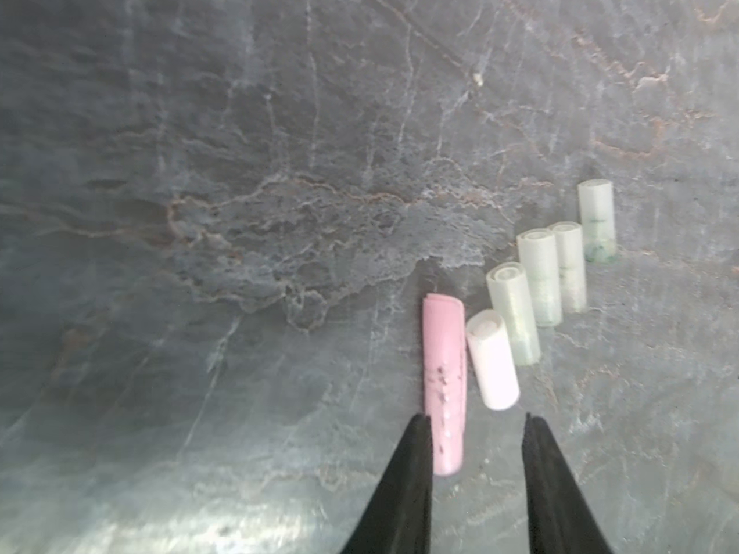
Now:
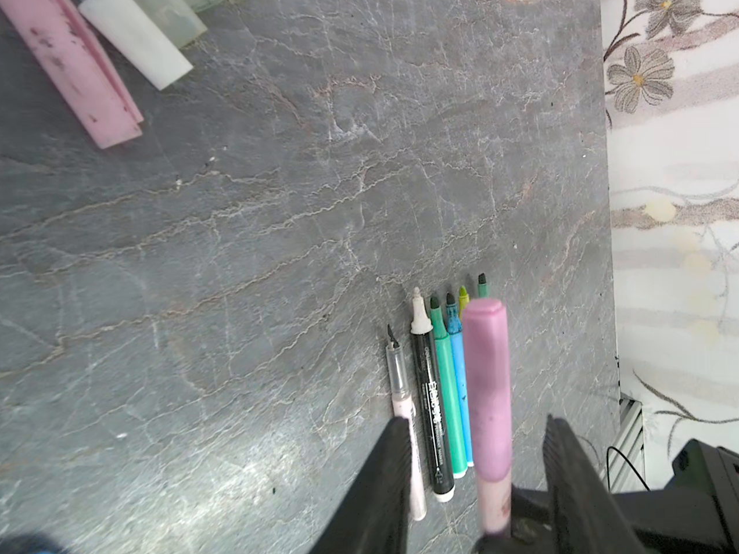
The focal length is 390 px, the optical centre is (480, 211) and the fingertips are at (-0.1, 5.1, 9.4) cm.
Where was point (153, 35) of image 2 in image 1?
[506, 365]
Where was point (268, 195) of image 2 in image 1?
[509, 498]
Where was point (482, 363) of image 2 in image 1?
out of view
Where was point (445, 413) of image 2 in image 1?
out of view
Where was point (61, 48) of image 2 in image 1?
[450, 387]
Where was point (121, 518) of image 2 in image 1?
out of view
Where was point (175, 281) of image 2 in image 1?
out of view
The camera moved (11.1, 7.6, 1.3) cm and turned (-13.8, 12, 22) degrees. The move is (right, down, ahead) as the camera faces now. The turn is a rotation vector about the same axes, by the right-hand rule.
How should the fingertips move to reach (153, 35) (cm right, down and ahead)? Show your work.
Match in image 1: (506, 365)
Lens distortion: small
Corrected for the turn = (506, 365) rotated by (13.8, -12, -22) degrees = (462, 261)
Shift in x = 462 − 153 = 309 px
Pixels from centre = 462 − 480 = -18 px
Depth = (focal length × move right − pixels from centre × move ahead) ÷ shift = (390 × 11.1 − (-18) × 1.3) ÷ 309 = (4329 − (-23.4)) ÷ 309 = 4352.4 ÷ 309 = 14.1 cm
Right of the camera ≈ -11.9 cm
Down from the camera ≈ -6.0 cm
Offset = (right, down, depth) − fingertips = (-11.9, -6.0, 14.1) − (-0.1, 5.1, 9.4) = (-11.8, -11.1, 4.7) cm
Between the fingers? no
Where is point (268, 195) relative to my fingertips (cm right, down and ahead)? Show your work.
Match in image 1: (509, 498)
Lens distortion: small
Corrected for the turn = (509, 498) rotated by (13.8, -12, -22) degrees = (505, 359)
Shift in x = 505 − 268 = 237 px
Pixels from centre = 505 − 480 = 25 px
Depth = (focal length × move right − pixels from centre × move ahead) ÷ shift = (390 × 11.1 − 25 × 1.3) ÷ 237 = (4329 − 32.5) ÷ 237 = 4296.5 ÷ 237 = 18.1 cm
Right of the camera = (x − centre x) × depth ÷ focal length = (268 − 480) × 18.1 ÷ 390 = -9.8 cm
Down from the camera = (y − centre y) × depth ÷ focal length = (195 − 211) × 18.1 ÷ 390 = -0.7 cm
Offset = (right, down, depth) − fingertips = (-9.8, -0.7, 18.1) − (-0.1, 5.1, 9.4) = (-9.7, -5.8, 8.7) cm
Between the fingers? no
